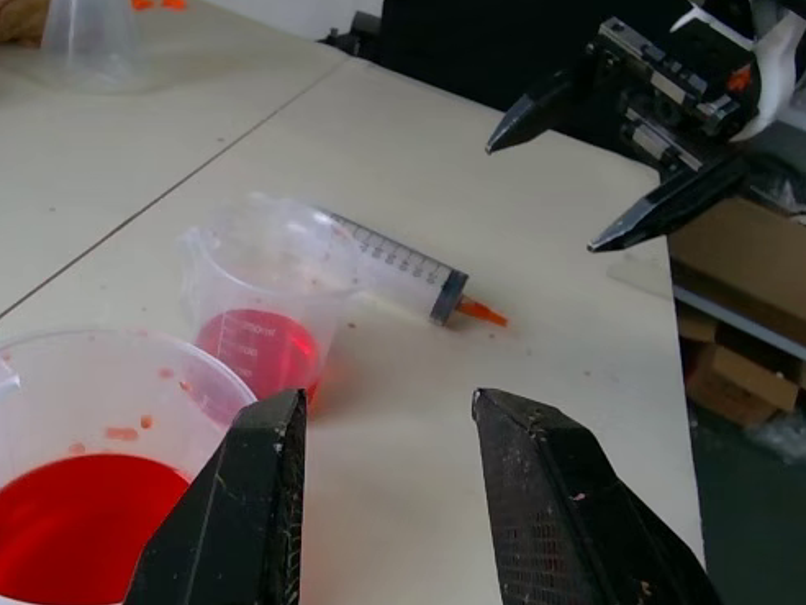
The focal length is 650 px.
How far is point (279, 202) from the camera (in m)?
0.318
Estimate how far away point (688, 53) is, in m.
0.274
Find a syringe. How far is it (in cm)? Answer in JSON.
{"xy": [413, 281], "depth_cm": 40.2}
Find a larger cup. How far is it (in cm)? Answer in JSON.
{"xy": [33, 400], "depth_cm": 20.8}
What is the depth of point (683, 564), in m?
0.063
